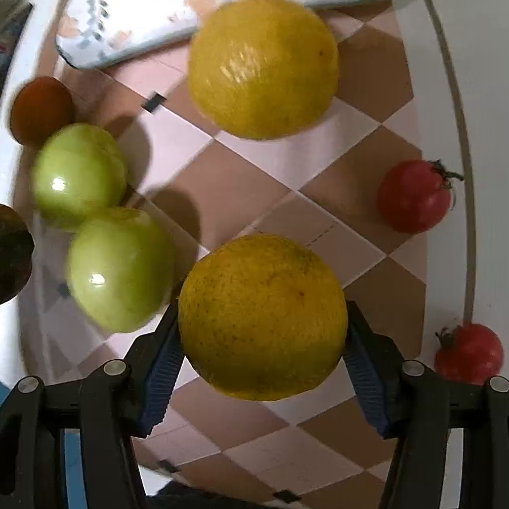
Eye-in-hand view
Which border of the frame, left or right, lies nearest the white patterned plate @ x=162, y=13? -> Left
Sweeping your eyes across from the left edge, would the white patterned plate @ x=162, y=13 be seen before or after the midpoint? -> Before
